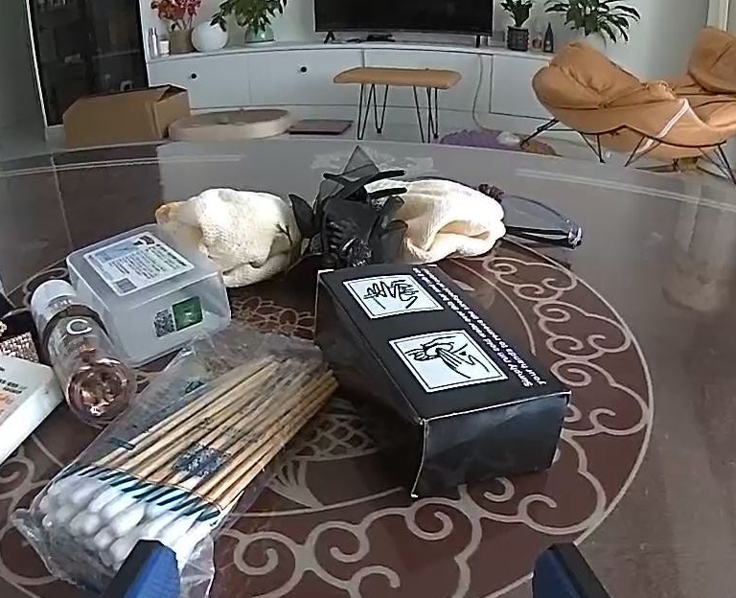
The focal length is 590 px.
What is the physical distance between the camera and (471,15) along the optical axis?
8.610 ft

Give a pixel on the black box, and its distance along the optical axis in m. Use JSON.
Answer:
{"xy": [437, 362], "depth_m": 0.193}

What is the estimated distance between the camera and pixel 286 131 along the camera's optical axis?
2690 millimetres

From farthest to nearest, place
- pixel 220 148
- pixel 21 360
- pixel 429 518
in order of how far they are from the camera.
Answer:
pixel 220 148
pixel 21 360
pixel 429 518

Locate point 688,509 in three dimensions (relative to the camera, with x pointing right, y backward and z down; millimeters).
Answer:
(117, -181, 71)

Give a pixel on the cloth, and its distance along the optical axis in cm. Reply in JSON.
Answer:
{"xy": [244, 238], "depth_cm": 29.8}

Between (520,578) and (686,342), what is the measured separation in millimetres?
178

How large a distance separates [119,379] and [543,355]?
187 mm

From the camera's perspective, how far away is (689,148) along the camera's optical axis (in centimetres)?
164.7

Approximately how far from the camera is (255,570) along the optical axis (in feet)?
0.537

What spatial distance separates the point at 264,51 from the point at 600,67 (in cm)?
163.5

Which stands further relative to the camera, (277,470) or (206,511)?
(277,470)

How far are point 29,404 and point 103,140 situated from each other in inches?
116.36

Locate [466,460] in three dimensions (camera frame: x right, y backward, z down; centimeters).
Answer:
(3.2, -18.1, 5.1)

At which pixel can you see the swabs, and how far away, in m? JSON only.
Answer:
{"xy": [188, 448], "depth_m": 0.183}

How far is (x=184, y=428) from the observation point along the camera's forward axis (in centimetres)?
19.5

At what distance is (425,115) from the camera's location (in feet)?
8.425

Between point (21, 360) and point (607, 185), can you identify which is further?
point (607, 185)

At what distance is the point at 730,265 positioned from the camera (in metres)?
0.361

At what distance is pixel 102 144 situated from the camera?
2761mm
